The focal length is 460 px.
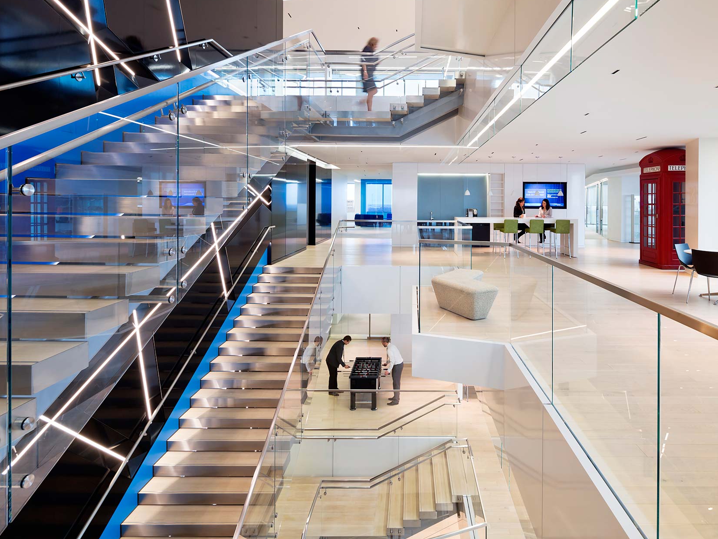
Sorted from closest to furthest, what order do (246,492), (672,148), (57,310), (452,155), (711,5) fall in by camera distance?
1. (57,310)
2. (711,5)
3. (246,492)
4. (672,148)
5. (452,155)

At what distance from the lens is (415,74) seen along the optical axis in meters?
10.7

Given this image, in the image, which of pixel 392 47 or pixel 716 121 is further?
pixel 392 47

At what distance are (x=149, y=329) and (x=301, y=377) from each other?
7.44ft

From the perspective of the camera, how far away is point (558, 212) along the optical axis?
14839 mm

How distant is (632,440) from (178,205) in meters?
3.19

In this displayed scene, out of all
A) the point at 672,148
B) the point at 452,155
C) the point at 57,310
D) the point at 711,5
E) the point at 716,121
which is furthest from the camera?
the point at 452,155

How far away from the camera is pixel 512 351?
4501 millimetres

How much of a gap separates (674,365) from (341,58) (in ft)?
32.8

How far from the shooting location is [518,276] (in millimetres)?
4498

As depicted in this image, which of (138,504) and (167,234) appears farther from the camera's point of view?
(138,504)

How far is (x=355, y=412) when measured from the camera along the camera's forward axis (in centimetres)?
769

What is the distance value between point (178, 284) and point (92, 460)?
7.16 ft

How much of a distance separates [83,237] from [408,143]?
31.2 ft

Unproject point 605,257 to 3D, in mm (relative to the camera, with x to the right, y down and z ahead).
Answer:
(7101, -352, 12928)

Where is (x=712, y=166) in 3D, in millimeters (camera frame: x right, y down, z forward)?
(7156, -2075, 8961)

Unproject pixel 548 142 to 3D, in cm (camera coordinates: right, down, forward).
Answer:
(406, -272, 967)

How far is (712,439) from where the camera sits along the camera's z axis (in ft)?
4.96

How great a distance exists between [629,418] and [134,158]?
137 inches

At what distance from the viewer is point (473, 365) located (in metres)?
4.92

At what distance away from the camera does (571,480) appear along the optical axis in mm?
2542

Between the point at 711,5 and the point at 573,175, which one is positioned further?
the point at 573,175

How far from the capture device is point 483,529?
6.18 metres
